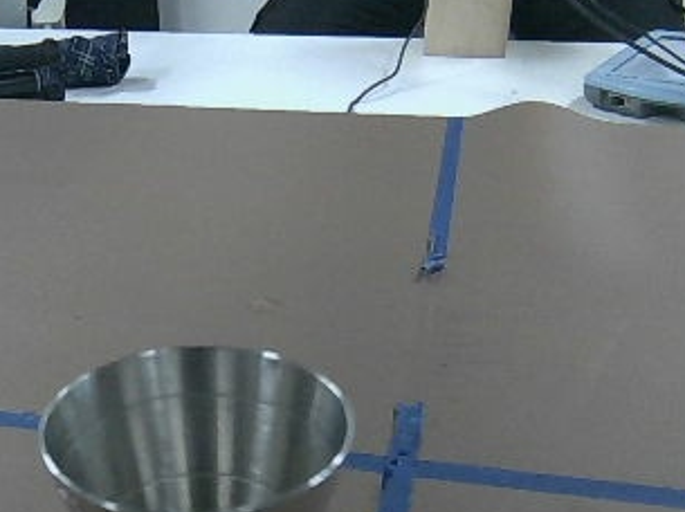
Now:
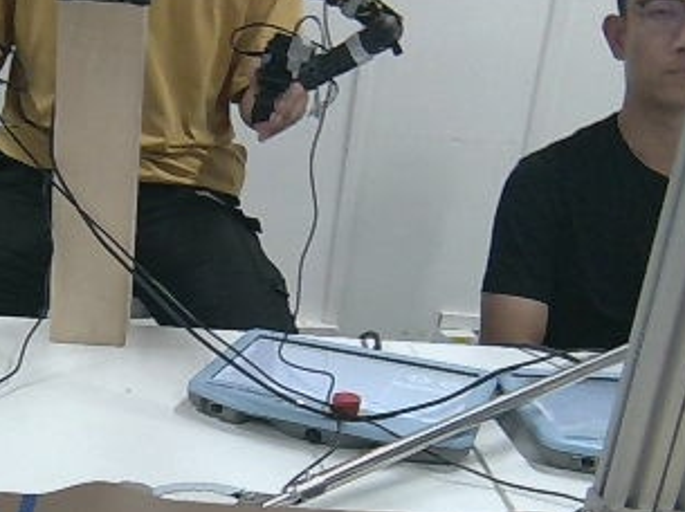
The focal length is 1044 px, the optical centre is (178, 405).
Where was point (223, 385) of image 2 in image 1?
[627, 76]
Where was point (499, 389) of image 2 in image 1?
out of view
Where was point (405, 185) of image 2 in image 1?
out of view
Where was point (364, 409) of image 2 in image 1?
out of view
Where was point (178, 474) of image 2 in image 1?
hidden
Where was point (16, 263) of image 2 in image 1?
out of view
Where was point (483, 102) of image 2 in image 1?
out of view
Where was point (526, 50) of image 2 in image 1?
out of view
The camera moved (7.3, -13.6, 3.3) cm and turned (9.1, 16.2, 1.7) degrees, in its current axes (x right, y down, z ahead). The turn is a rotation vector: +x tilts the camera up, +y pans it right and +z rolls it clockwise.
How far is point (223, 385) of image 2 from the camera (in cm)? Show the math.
Match in image 1: (627, 76)
Lens distortion: small
Without the rotation = (627, 76) rotated by (-9.1, -16.2, -1.7) degrees = (291, 261)
Parallax in y = 261 - 385 = -124 px
Pixels from centre = 261 - 405 = -144 px
Depth = (focal length × move down - pixels from centre × move ahead) / parallax = (1044 × (-13.6) - (-144) × 3.3) / (-124) = (-14198.4 - (-475.2)) / (-124) = -13723.2 / (-124) = 110.7 cm
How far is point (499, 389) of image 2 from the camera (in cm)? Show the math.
Match in image 1: out of view, so can't triangulate
Depth by eye ≈ 114.8 cm
